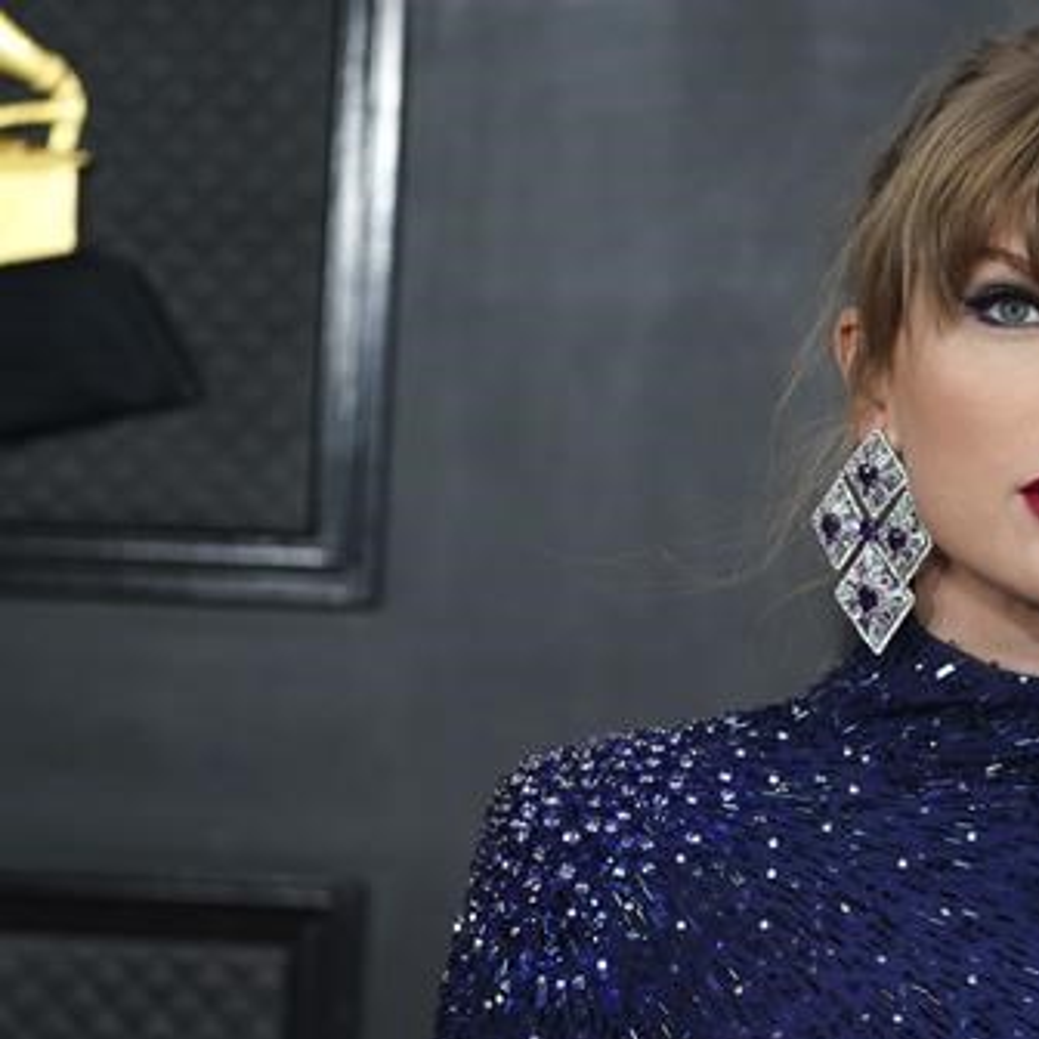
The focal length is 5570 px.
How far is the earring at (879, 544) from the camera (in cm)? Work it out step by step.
Endpoints: (876, 431), (875, 655)
Actual span ≈ 8.7 cm
Span in the image = sqrt((876 - 875)^2 + (655 - 431)^2) = 224 px
Distance from the camera = focal length * actual span / span in the image = 5570 * 8.7 / 224 = 216.3 cm
